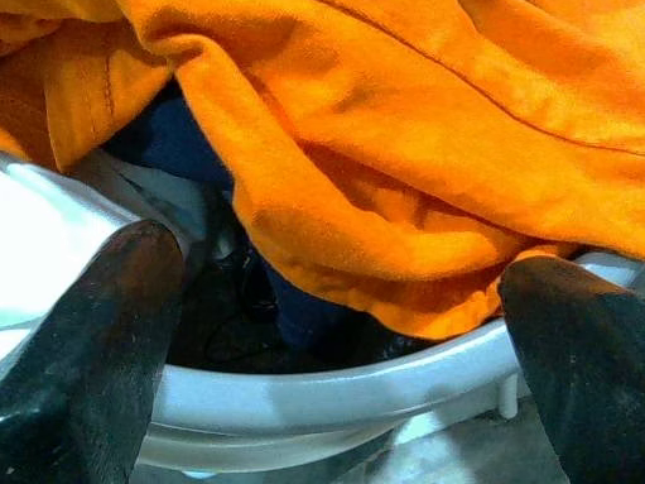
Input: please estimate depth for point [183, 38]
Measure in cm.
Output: 11.5
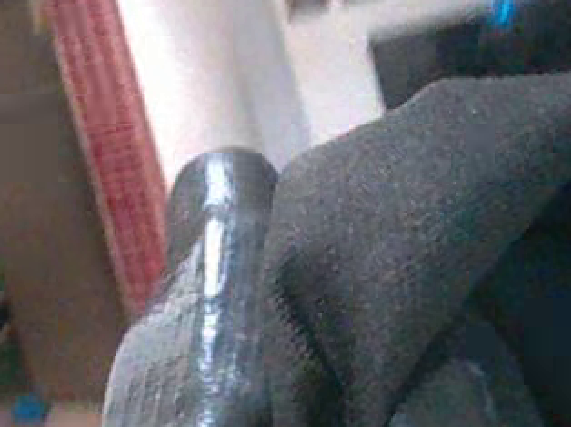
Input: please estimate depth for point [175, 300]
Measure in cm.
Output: 6.9
